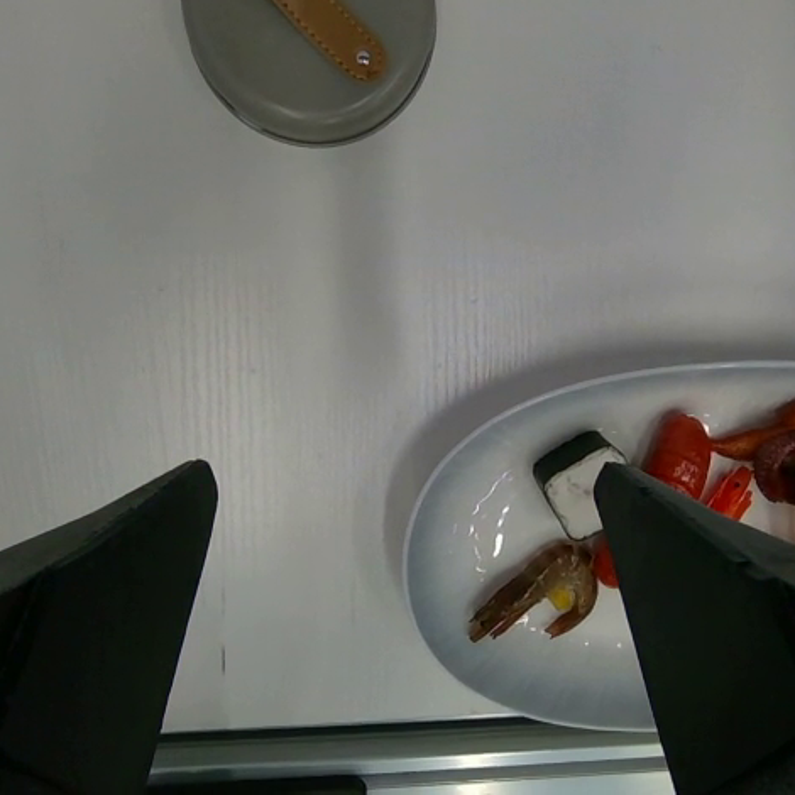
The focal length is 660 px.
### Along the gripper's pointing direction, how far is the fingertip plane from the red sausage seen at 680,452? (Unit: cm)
about 10.4 cm

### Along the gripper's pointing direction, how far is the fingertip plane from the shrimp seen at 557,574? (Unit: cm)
about 6.7 cm

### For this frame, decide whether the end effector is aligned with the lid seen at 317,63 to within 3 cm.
no

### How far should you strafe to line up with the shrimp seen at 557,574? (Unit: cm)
right by 7.2 cm

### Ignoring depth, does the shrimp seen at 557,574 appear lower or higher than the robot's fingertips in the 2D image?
lower

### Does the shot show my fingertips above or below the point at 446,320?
below

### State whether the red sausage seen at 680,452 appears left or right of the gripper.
right

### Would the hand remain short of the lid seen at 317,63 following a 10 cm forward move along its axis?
yes

